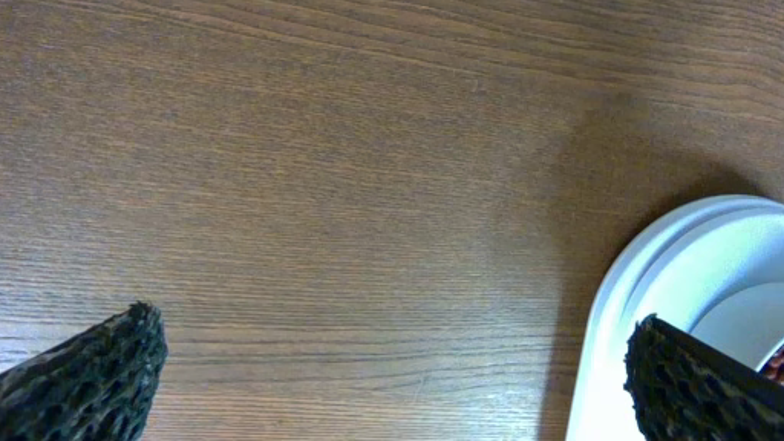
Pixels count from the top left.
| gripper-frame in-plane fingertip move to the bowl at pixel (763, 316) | right by 15.3 cm and down by 7.7 cm |
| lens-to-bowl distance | 20.9 cm |
